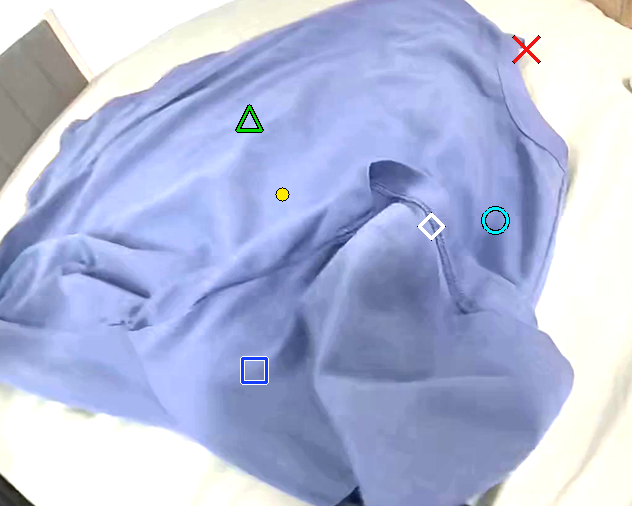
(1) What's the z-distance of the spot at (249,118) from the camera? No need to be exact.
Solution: 28 centimetres.
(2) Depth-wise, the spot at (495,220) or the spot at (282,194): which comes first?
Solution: The spot at (495,220).
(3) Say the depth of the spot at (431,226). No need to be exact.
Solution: 16 centimetres.
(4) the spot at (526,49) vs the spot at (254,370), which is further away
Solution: The spot at (526,49).
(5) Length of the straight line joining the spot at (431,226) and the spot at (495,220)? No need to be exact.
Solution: 4 centimetres.
